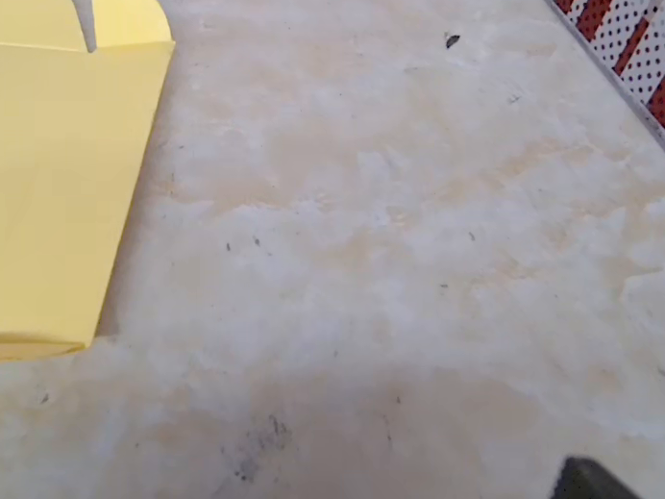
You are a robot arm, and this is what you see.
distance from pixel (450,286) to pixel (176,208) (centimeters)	10.5
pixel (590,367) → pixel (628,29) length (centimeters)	25.8
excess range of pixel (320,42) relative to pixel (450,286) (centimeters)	7.4
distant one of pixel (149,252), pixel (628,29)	pixel (628,29)
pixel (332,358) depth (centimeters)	22.2
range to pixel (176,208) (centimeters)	24.4
